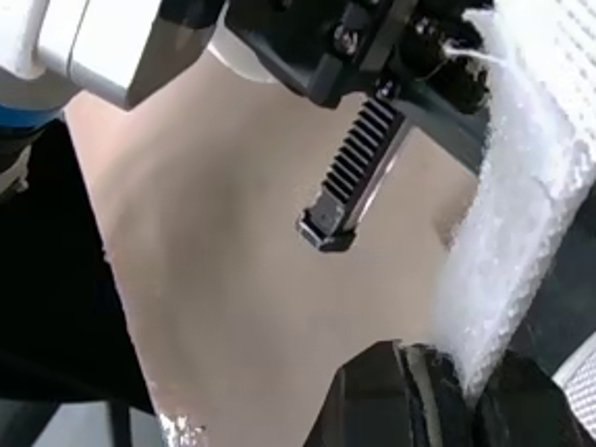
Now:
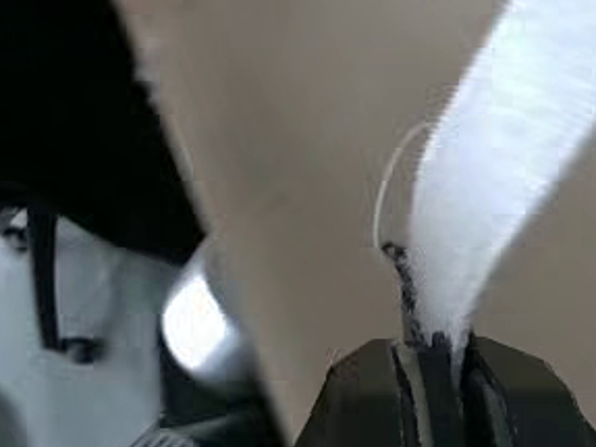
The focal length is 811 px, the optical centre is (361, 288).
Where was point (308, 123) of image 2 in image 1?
out of view
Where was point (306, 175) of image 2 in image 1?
out of view
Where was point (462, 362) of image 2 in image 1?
on the gripper
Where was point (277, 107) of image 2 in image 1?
out of view
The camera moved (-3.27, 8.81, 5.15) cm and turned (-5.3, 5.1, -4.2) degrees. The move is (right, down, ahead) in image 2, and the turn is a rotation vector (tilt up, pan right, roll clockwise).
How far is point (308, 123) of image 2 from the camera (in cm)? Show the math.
Same point in image 1: out of view, so can't triangulate
Depth ≈ 17.7 cm
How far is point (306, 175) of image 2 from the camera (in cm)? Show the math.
Same point in image 1: out of view, so can't triangulate
Depth ≈ 17.4 cm
